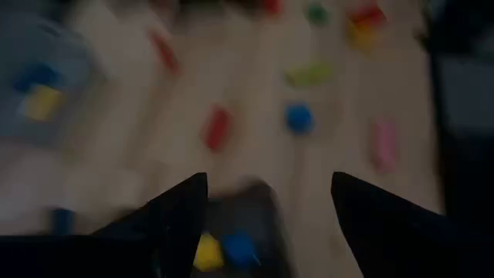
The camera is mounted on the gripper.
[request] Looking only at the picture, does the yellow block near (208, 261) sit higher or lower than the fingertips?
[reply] lower
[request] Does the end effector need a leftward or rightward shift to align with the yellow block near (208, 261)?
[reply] left
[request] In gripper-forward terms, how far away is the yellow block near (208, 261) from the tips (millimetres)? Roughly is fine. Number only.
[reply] 138
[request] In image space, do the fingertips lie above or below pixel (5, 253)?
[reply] above
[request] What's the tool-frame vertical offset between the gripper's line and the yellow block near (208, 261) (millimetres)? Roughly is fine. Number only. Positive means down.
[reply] +185
